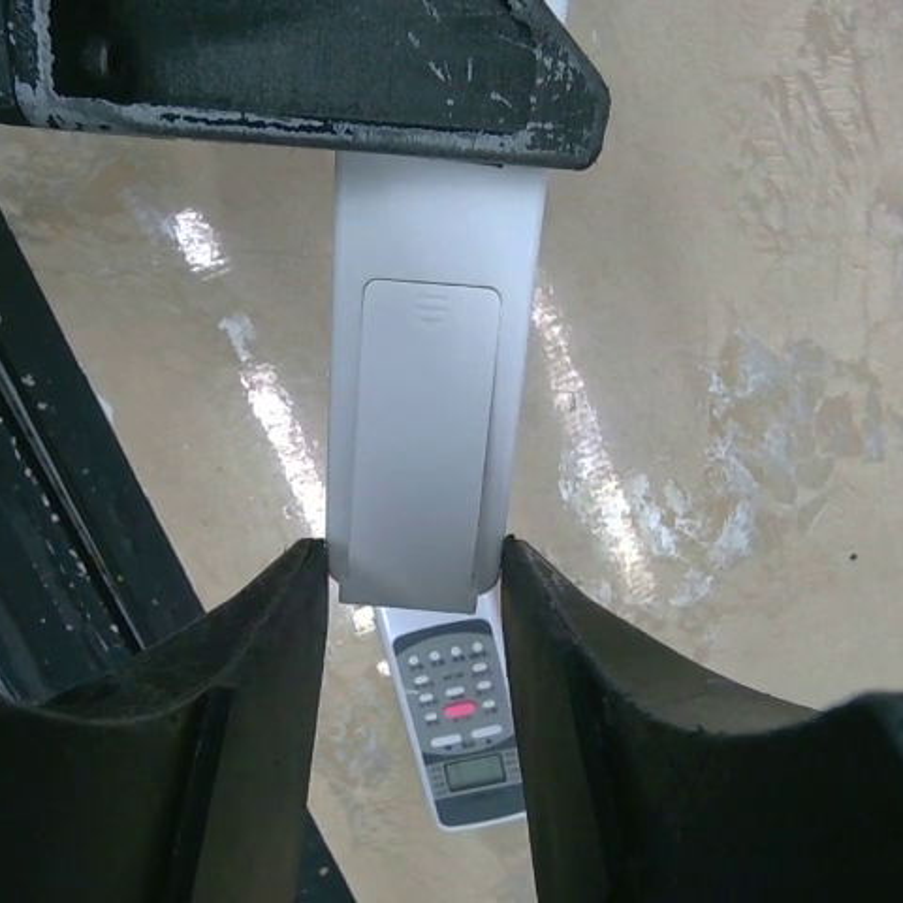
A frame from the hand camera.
[request] whats the distance to the display seen at (x=475, y=772) from the gripper fingers
Use centimetres. Leave out the unit.
[reply] 23.3
